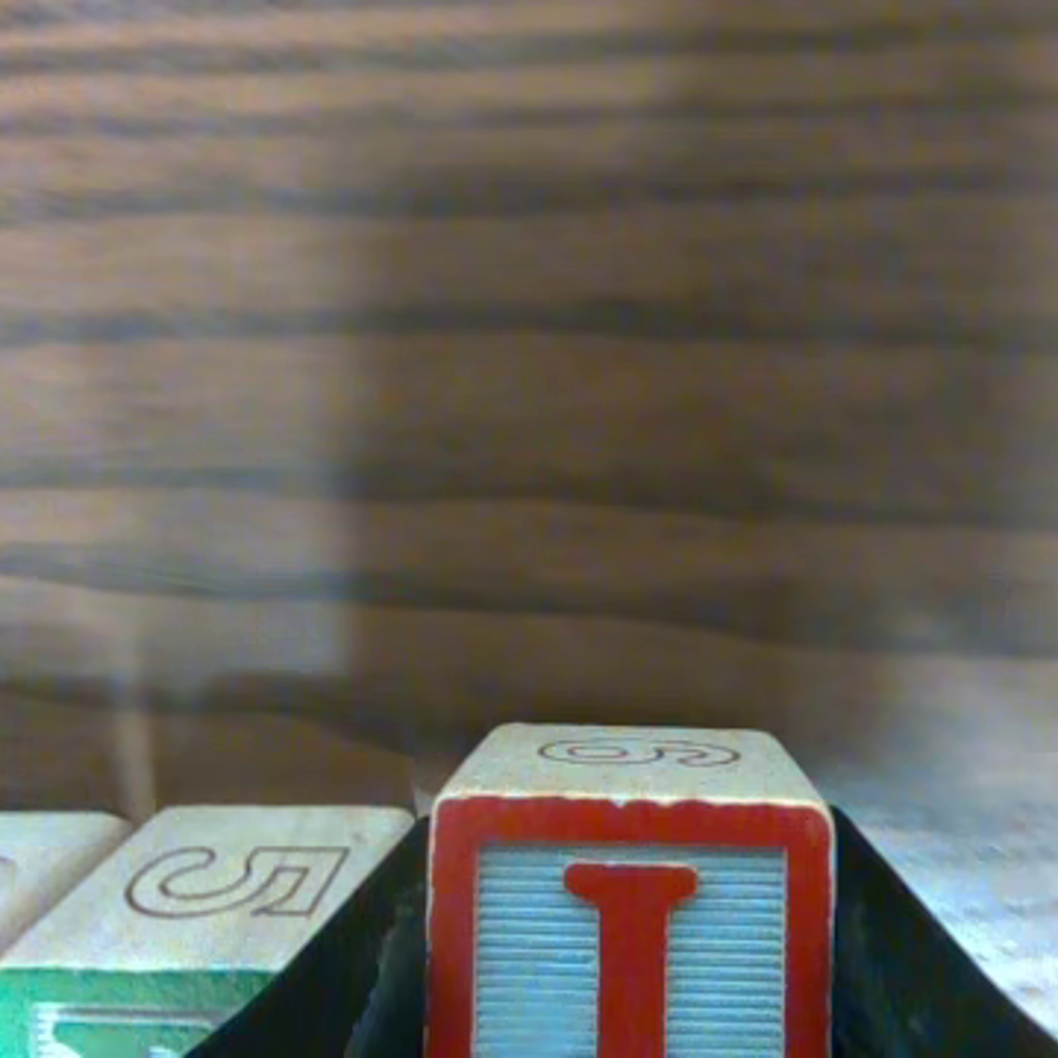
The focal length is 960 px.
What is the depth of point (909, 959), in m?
0.065
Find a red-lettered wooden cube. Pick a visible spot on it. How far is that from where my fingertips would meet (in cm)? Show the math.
Where the fingertips would meet: at (599, 868), depth ≈ 9.5 cm
Red-lettered wooden cube: at (633, 877), depth ≈ 7.1 cm
Forward = object depth − fingertip depth = 7.1 − 9.5 = -2.4 cm
Right of the fingertips ≈ 0.3 cm
Down from the fingertips ≈ -0.8 cm
Total distance = √(forward² + right² + down²) = √((-2.4)² + 0.3² + (-0.8)²) = 2.5 cm
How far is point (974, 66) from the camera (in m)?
0.093
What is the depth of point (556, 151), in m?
0.095
